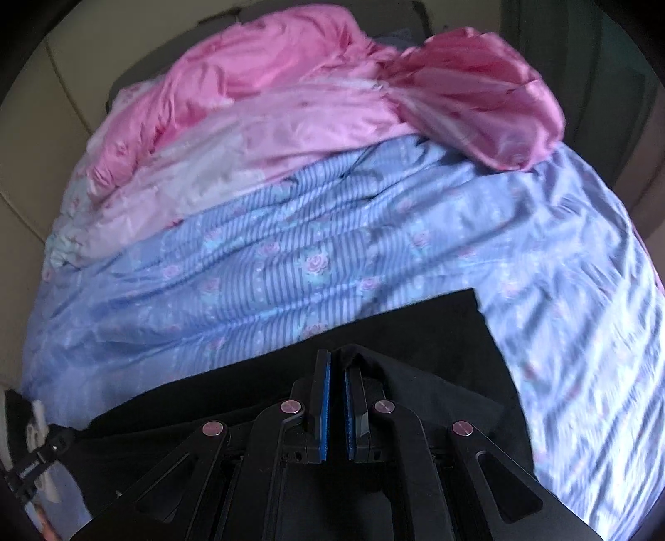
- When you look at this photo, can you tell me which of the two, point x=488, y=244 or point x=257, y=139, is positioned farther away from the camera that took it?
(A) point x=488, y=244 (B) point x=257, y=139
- B
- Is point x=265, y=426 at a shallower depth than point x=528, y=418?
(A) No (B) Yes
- B
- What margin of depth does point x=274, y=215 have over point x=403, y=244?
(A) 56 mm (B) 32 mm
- A
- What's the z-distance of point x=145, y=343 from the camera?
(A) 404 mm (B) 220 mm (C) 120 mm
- B
